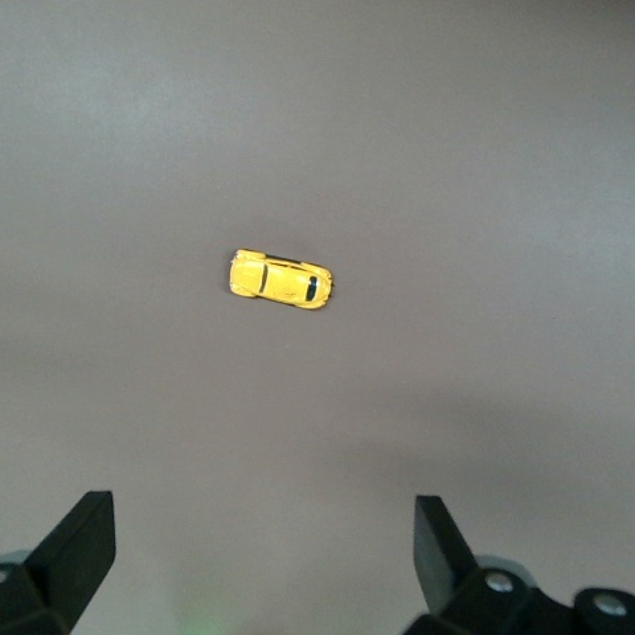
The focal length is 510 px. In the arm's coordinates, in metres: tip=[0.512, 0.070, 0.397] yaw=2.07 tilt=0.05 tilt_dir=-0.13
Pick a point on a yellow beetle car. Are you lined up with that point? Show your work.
Yellow beetle car: at (259, 274)
Going straight down, the gripper lands at: (298, 318)
Offset right in the image ≈ -0.038 m
Offset up in the image ≈ 0.050 m
Image right, in the arm's axes = (cos(yaw), sin(yaw)) = (cos(2.07), sin(2.07)) = (-0.479, 0.878)
Image up, in the arm's axes = (-sin(yaw), cos(yaw)) = (-0.878, -0.479)
Move = offset right · image right + offset up · image up = -0.038 · (-0.479, 0.878) + 0.050 · (-0.878, -0.479) = (-0.026, -0.057) m
New position = tip + move = (0.512, 0.070) + (-0.026, -0.057) = (0.486, 0.013) m
Length of the move = √((-0.026)² + (-0.057)²) = 0.063 m
Lined up (within 0.02 m)? 0.063 ≥ 0.02, so no
